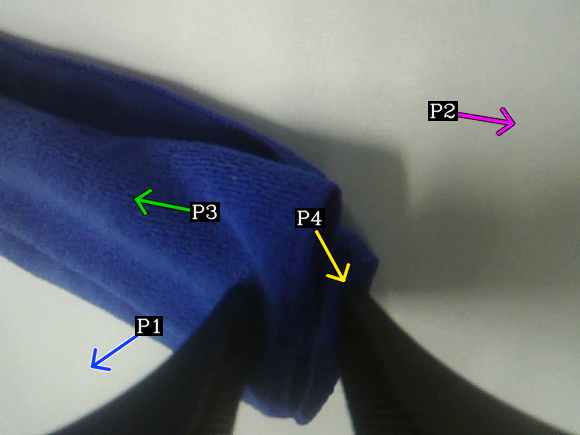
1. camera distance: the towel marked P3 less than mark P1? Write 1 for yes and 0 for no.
1
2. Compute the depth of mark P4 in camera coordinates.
11.3 centimetres
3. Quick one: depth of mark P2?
10.8 centimetres
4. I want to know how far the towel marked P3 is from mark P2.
9.3 centimetres
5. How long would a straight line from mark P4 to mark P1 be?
16.1 centimetres
